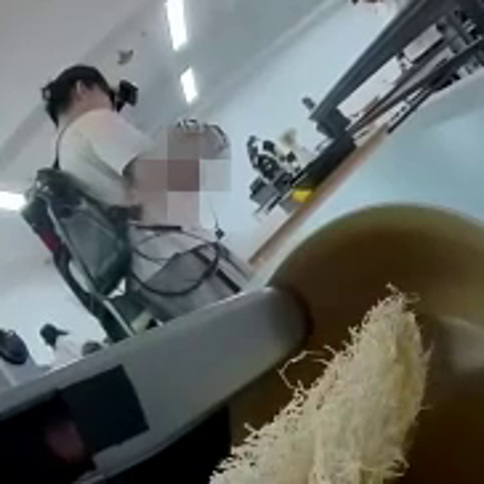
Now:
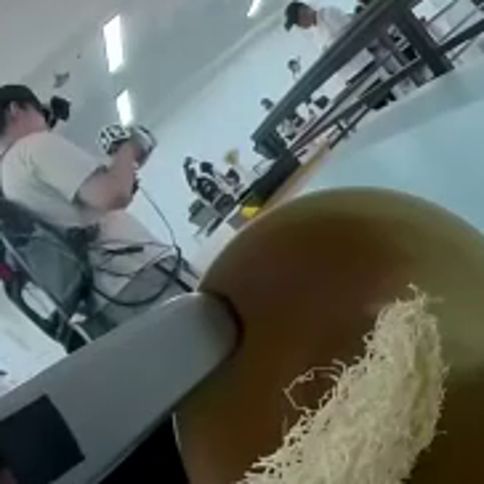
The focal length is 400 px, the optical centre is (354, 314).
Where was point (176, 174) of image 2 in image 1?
[240, 151]
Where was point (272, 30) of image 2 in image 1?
[339, 6]
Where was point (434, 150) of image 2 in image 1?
[483, 142]
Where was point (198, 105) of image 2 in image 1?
[263, 82]
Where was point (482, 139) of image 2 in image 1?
out of view
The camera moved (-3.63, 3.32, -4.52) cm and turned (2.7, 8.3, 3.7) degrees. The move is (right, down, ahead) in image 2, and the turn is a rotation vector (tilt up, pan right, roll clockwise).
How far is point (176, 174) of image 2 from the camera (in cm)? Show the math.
Match in image 1: (240, 151)
Lens distortion: too large to triangulate
Depth by eye ≈ 502.9 cm
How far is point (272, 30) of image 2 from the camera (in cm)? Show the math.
Match in image 1: (339, 6)
Lens distortion: too large to triangulate
Depth by eye ≈ 521.1 cm
